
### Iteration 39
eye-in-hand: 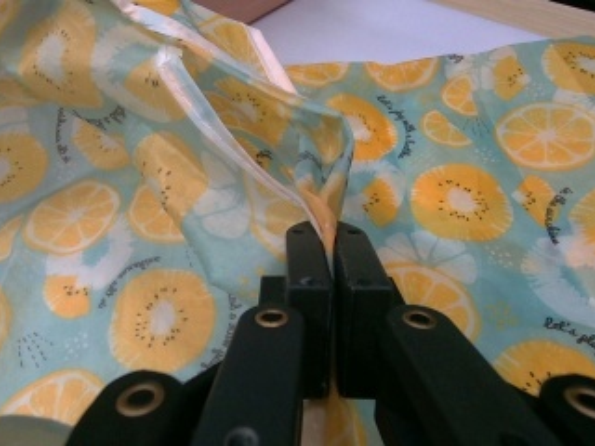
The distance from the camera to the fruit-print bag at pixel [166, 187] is 16.9 cm.
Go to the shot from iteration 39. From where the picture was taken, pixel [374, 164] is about 22.3 cm away.

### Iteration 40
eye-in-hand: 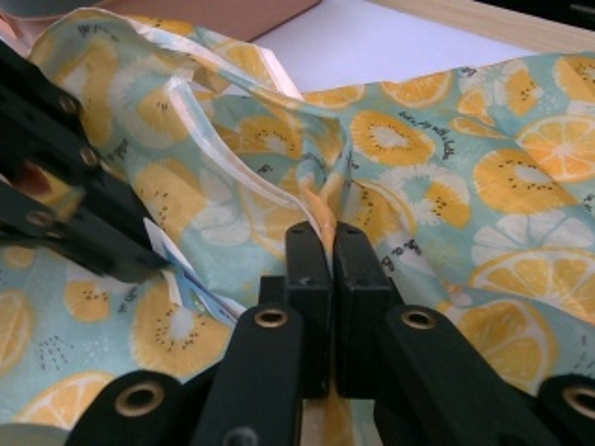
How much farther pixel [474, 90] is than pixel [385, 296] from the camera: 18.3 cm.
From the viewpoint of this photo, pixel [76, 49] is 16.4 cm away.
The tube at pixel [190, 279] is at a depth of 16.1 cm.
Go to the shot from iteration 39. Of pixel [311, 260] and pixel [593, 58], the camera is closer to pixel [311, 260].
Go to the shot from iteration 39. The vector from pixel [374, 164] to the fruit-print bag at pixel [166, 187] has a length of 11.3 cm.
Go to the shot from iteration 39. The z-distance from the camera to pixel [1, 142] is 20.1 cm.
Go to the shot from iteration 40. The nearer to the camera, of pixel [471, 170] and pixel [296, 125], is pixel [296, 125].
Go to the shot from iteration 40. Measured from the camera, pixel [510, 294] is 16.1 cm away.
